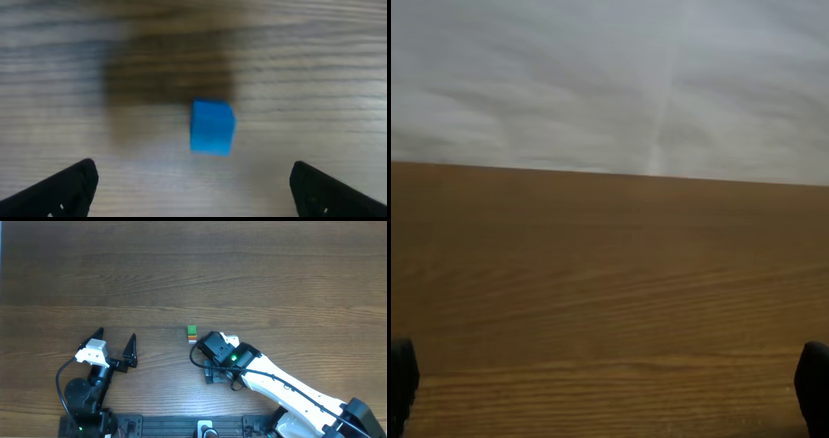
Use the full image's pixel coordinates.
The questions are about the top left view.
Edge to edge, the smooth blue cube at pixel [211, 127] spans 1.1 inches.
